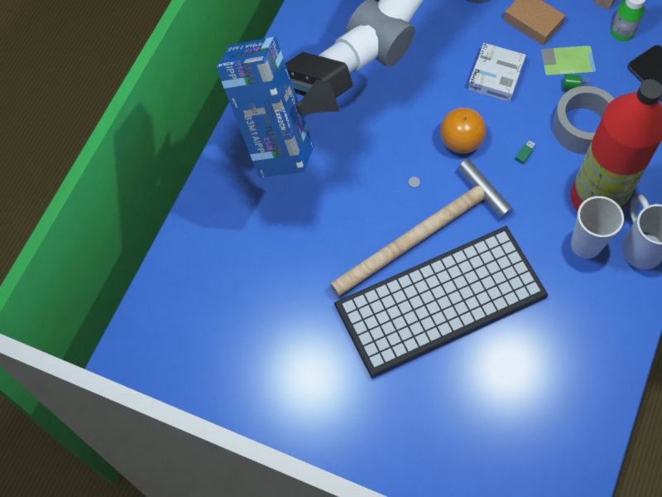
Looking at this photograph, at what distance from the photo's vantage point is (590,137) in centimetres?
155.0

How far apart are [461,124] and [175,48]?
1.608ft

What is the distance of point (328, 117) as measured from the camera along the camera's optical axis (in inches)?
64.31

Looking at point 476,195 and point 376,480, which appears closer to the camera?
point 376,480

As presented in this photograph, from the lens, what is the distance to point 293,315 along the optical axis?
1.490 metres

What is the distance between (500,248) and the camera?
1.509m

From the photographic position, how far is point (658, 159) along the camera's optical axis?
1585mm

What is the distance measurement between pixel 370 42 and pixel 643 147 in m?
0.418

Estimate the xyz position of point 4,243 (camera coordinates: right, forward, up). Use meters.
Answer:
(-0.804, 2.387, 0.011)

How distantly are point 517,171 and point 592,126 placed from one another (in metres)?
0.155

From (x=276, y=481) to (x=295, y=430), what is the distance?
281 mm

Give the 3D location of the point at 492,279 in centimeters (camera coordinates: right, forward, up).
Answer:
(24.9, 149.1, -4.8)

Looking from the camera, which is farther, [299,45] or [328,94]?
[299,45]

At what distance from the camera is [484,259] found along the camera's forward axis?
59.11 inches

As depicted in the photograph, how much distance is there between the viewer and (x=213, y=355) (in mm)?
1466

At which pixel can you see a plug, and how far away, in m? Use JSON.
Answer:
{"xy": [525, 152], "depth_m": 1.585}

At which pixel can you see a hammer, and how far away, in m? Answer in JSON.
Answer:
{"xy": [429, 226], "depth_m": 1.518}

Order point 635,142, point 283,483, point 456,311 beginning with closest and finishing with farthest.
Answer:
point 283,483 → point 635,142 → point 456,311

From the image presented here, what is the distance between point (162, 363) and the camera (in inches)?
57.60
